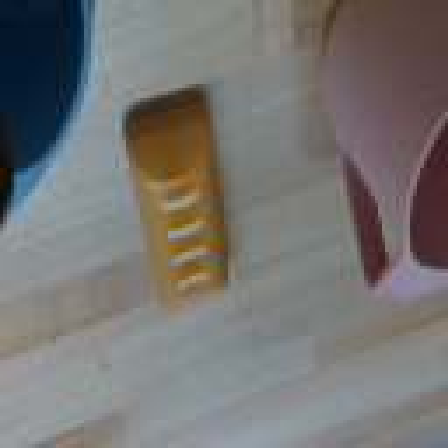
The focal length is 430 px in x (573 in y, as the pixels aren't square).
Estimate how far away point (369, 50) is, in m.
0.207
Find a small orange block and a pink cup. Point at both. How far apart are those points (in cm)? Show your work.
Small orange block: at (169, 148), depth ~ 22.7 cm
Pink cup: at (386, 64), depth ~ 19.7 cm
Offset across the image ~ 10.5 cm
Depth offset = 22.7 - 19.7 = 3.0 cm
Total distance = sqrt(offset across the image**2 + depth offset**2) = sqrt(10.5**2 + 3.0**2) = 10.9 cm
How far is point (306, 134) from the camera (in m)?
0.268
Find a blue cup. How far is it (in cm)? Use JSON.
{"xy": [43, 43], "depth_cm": 14.5}
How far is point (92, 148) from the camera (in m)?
0.241
